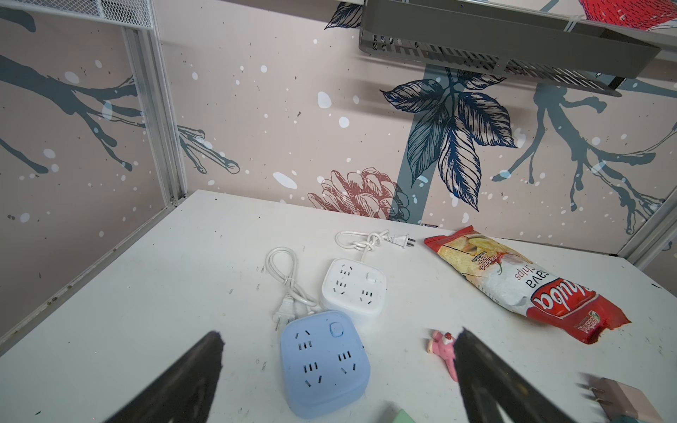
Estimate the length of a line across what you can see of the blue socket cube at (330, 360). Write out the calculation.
Real size ≈ 10.0 cm
Edge pixels: (282, 375), (364, 350)
Apparent size = √((364 - 282)² + (375 - 350)²) = 86 px
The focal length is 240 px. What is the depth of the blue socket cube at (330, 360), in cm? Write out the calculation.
Depth = focal length · real size / apparent size = 240 · 10.0 / 86 = 27.9 cm
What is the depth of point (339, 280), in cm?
37.9
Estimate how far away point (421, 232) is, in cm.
58.1
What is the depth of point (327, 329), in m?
0.308
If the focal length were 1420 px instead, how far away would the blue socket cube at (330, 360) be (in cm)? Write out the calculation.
Depth = focal length · real size / apparent size = 1420 · 10.0 / 86 = 165.1 cm
